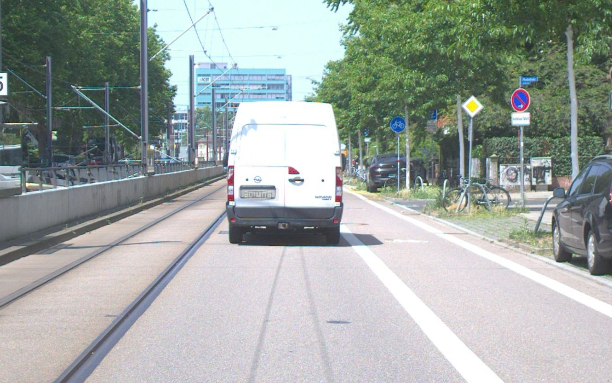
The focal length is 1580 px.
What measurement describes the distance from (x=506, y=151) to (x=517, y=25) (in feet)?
115

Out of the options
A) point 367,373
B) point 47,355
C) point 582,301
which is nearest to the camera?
point 367,373

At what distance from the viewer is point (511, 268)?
22.3 m

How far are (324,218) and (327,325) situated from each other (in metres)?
12.0

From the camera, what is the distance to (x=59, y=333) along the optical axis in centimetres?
1365

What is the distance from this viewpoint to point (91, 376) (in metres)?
11.2

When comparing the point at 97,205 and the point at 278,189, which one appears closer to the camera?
the point at 278,189

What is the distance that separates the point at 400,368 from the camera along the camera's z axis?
11655 mm

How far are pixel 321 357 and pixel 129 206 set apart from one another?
31602 mm

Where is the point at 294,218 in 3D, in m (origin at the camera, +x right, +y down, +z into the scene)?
(-0.20, 0.45, 26.60)

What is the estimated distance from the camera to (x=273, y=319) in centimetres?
1504

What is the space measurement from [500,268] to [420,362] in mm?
10375

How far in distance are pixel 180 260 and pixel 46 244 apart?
9.45ft

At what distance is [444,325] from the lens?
48.4ft

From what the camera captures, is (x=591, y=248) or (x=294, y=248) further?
(x=294, y=248)

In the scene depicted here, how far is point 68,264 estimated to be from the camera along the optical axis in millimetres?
22532

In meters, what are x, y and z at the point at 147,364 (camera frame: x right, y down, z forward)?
(-1.17, 1.27, 11.67)

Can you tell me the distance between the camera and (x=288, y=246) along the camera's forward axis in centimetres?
2724

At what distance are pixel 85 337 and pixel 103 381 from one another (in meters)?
2.56

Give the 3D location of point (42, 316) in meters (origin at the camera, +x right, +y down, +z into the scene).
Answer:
(-2.56, 1.20, 15.26)

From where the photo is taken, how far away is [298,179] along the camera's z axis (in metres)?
26.6

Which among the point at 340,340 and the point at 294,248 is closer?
the point at 340,340

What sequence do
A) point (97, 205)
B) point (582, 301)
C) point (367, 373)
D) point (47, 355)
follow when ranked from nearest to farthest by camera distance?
point (367, 373)
point (47, 355)
point (582, 301)
point (97, 205)
